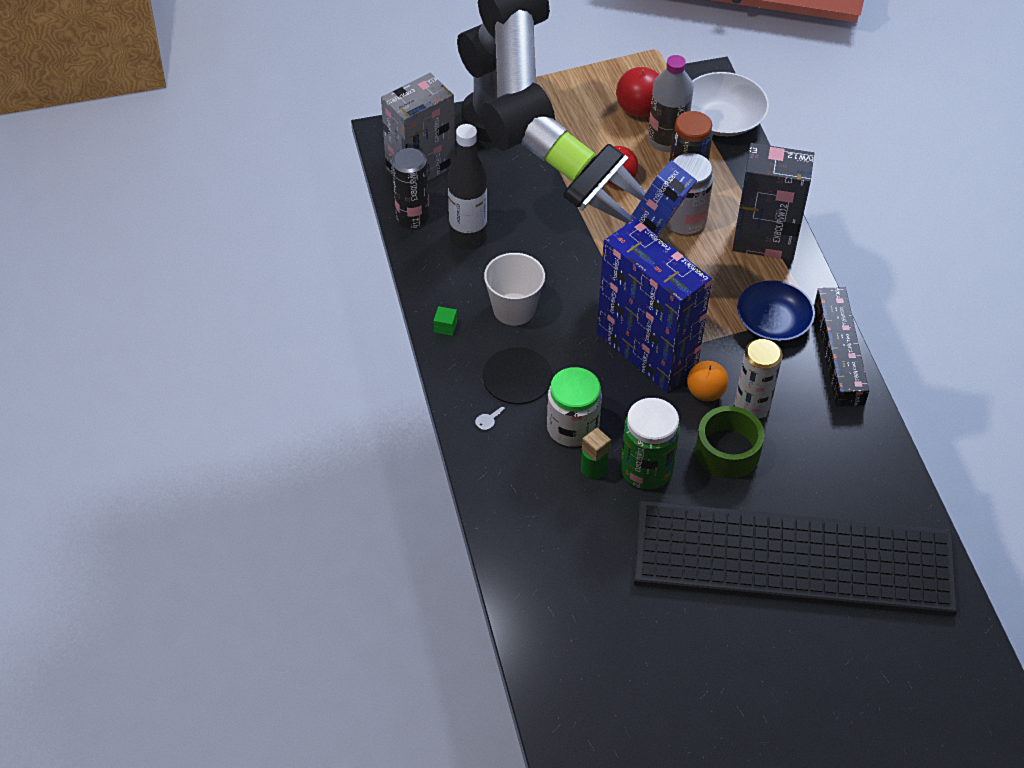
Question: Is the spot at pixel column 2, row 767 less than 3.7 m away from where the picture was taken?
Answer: Yes

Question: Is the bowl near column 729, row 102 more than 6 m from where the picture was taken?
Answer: No

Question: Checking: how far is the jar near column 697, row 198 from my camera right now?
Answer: 2.56 m

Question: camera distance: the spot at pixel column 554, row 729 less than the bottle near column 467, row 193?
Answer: Yes

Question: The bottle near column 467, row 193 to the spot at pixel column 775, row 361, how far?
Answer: 0.54 m

